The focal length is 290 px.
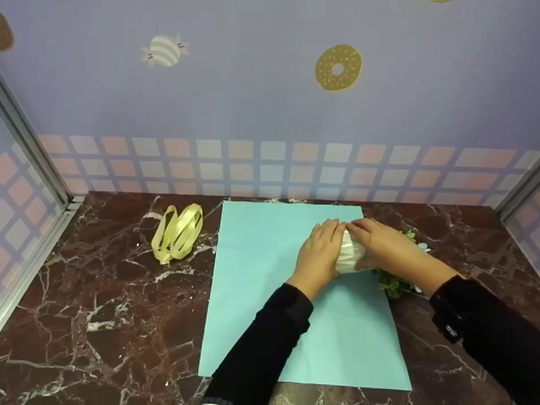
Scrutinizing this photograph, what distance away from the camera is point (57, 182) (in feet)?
2.499

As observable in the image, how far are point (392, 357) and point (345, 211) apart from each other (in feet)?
1.188

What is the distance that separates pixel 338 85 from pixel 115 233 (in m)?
0.612

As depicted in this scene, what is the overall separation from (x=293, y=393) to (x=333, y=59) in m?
0.602

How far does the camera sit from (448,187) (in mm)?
801

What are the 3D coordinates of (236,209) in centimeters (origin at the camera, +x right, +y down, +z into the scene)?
(-8.9, 1.9, 78.1)

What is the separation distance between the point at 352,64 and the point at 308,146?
193mm

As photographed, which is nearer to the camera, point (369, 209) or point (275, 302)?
point (275, 302)

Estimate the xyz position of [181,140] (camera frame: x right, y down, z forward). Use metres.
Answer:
(-0.216, -0.149, 0.704)

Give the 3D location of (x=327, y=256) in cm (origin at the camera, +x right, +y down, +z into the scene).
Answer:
(10.3, 9.8, 54.5)

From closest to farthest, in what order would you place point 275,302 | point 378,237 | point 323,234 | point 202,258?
1. point 275,302
2. point 378,237
3. point 323,234
4. point 202,258

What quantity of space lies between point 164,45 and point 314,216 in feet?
1.685

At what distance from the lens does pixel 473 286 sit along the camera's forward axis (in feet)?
1.364

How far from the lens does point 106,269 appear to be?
63.0 cm

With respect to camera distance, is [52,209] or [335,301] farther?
[52,209]

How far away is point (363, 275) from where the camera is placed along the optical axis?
65.9 centimetres

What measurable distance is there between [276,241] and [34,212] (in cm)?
62.4

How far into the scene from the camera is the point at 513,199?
80.2cm

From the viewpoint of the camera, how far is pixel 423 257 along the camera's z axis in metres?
0.482

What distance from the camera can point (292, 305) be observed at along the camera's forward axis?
0.458 metres

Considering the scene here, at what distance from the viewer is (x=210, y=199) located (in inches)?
31.80

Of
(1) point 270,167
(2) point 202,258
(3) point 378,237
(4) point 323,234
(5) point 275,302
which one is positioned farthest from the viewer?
(1) point 270,167
